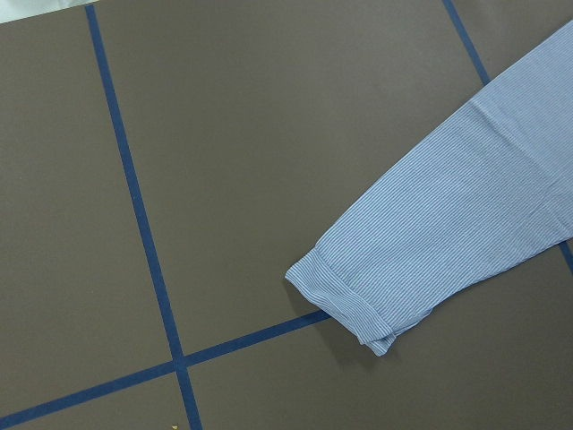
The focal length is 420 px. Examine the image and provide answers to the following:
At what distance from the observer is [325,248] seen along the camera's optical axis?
1.325 feet

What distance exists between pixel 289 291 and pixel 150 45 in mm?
301

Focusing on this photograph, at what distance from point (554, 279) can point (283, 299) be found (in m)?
0.274

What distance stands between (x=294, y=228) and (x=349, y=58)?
204mm

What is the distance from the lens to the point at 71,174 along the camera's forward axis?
0.408 m

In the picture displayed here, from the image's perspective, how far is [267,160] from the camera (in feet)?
1.397

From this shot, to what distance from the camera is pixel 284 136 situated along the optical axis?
0.434 meters

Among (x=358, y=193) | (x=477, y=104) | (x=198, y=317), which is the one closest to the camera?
(x=198, y=317)

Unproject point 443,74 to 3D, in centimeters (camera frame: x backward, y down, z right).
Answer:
(-46.6, -16.0, 17.5)

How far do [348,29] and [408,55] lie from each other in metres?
0.074

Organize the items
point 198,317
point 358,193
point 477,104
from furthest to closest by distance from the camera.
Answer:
point 477,104
point 358,193
point 198,317

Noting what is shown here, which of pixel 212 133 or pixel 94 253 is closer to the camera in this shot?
pixel 94 253

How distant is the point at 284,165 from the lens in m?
0.426

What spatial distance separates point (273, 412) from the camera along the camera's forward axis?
1.212ft

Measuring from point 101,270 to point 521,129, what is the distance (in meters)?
0.457

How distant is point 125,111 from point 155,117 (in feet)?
0.101

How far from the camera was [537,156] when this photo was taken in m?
0.448

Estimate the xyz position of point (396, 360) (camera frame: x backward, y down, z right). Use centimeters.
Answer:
(-38.7, 13.3, 10.2)

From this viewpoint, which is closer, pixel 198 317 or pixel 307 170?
pixel 198 317

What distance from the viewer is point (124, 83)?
0.435m

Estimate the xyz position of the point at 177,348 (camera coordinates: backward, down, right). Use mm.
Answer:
(-376, 118, -99)

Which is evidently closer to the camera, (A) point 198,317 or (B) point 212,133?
(A) point 198,317

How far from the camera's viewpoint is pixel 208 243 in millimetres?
401
